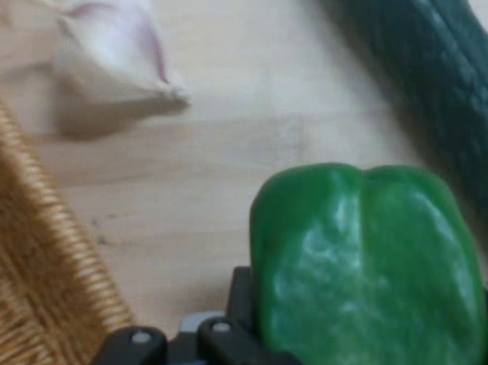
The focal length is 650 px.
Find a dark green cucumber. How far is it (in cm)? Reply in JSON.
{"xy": [419, 26], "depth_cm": 25.6}
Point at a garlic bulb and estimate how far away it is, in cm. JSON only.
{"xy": [108, 56], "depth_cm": 24.8}
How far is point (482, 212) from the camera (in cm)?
26.6
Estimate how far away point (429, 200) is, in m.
0.150
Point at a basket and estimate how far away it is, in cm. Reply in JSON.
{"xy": [8, 303], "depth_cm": 26.7}
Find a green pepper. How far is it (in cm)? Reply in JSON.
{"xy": [368, 287], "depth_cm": 14.1}
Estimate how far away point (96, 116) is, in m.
0.283
